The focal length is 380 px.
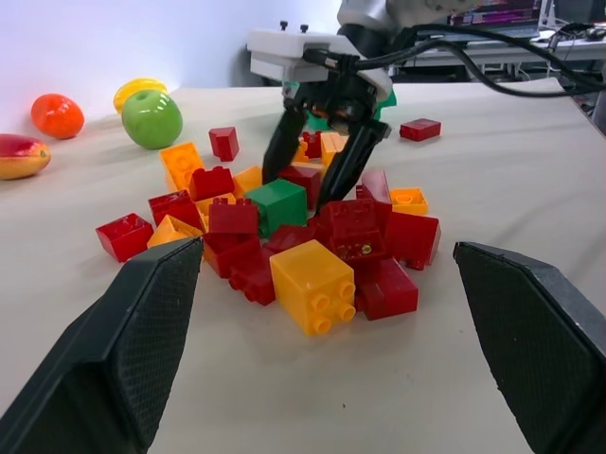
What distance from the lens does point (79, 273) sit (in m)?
0.281

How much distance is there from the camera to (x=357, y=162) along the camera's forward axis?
0.280 meters

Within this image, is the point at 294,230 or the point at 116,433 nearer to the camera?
the point at 116,433

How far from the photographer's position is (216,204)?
0.808 ft

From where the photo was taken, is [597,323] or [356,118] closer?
[597,323]

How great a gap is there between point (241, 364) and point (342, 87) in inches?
7.71

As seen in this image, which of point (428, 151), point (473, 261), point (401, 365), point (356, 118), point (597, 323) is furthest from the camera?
point (428, 151)

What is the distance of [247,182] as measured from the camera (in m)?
0.333

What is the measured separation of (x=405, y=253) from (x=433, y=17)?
176 millimetres

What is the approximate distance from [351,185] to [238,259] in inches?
4.12

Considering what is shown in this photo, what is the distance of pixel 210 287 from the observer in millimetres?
256

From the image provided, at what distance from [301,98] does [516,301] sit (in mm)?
250

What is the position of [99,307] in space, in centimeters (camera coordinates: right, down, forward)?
(-3.5, 1.4, 6.4)

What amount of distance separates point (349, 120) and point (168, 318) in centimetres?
23.2

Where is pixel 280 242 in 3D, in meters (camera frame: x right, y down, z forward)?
(-0.014, 0.009, 0.245)

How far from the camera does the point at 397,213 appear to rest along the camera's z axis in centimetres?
23.7

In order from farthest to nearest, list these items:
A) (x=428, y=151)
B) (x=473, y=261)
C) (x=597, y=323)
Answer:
1. (x=428, y=151)
2. (x=473, y=261)
3. (x=597, y=323)

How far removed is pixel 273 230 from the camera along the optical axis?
10.82 inches

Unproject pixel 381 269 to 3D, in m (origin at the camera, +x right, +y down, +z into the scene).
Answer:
(0.046, 0.024, 0.222)

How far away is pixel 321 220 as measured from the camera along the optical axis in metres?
0.241

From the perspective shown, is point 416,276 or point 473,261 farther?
point 416,276

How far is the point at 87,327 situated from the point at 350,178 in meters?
0.239

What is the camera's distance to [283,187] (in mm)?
292
